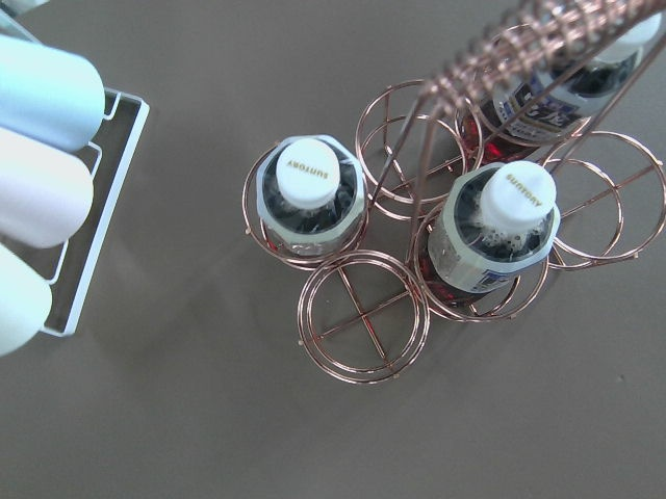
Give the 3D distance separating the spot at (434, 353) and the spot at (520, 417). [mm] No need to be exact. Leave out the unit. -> 88
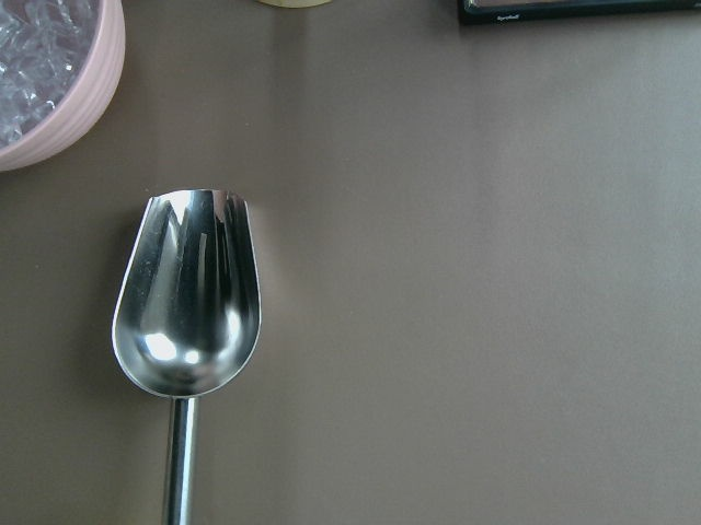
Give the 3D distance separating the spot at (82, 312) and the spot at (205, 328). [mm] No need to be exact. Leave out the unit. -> 102
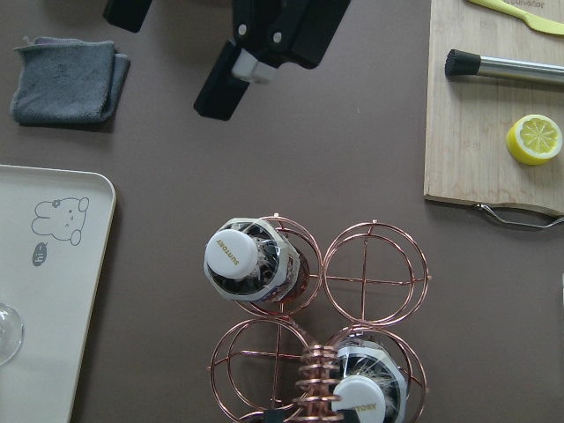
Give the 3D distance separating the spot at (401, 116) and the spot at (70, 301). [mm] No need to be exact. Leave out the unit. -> 462
